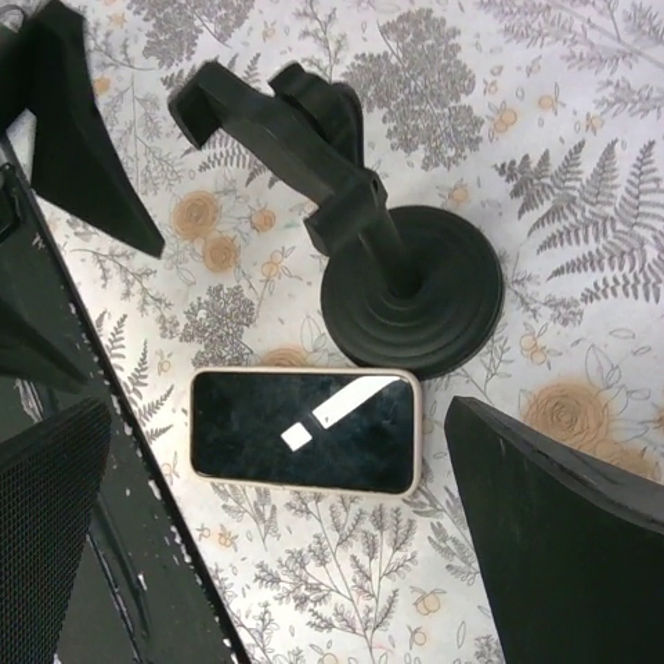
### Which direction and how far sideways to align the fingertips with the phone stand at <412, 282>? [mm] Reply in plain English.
The left/right displacement of the phone stand at <412, 282> relative to the tool tip is 78 mm to the right.

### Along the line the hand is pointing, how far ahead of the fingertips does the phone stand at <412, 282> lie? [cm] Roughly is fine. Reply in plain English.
The approach-axis offset between the TCP and the phone stand at <412, 282> is 17 cm.

